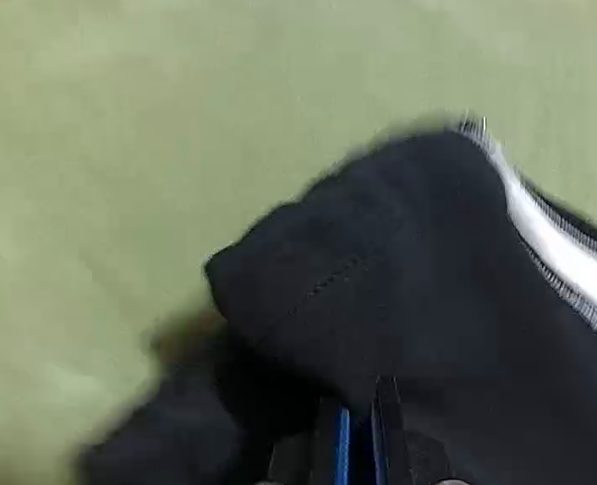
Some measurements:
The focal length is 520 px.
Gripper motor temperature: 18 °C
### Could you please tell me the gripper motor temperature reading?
The gripper motor temperature is 18 °C.

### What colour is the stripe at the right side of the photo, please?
White

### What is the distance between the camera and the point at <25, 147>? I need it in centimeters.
It's roughly 17.4 centimeters from the lens.

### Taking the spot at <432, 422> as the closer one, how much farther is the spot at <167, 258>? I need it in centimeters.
That's about 2.9 centimeters.

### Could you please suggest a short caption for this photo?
Gripper over dark fabric on green

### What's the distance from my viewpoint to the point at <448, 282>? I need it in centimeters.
17.0 centimeters or so.

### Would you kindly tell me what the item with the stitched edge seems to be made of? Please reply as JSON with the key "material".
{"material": "fabric"}

